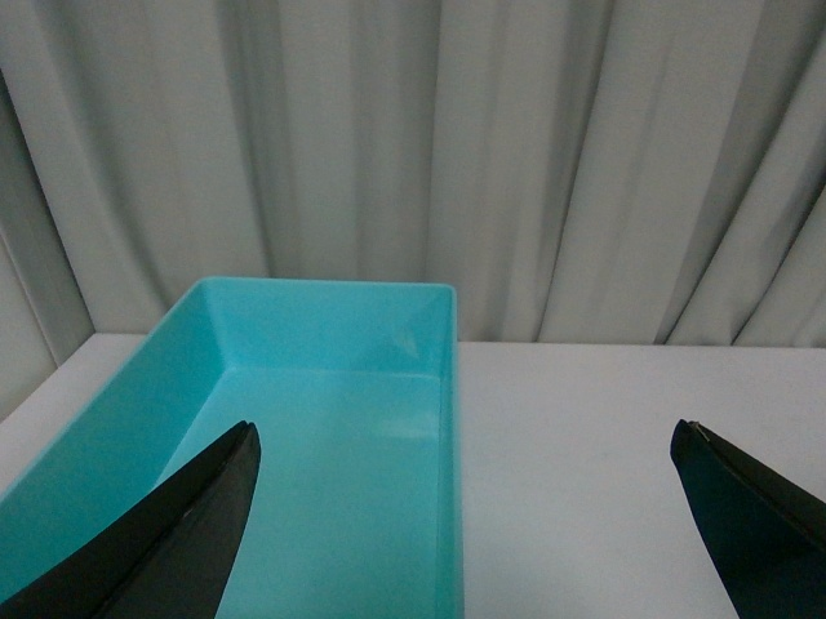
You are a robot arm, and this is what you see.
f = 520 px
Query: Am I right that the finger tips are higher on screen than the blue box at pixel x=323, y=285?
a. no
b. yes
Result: a
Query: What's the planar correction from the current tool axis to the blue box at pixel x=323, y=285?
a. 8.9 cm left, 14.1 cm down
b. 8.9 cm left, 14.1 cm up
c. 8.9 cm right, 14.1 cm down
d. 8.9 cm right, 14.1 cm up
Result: a
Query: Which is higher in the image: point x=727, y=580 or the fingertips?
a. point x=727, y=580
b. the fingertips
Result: b
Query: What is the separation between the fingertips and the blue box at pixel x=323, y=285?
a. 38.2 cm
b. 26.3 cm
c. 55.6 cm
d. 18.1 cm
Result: a
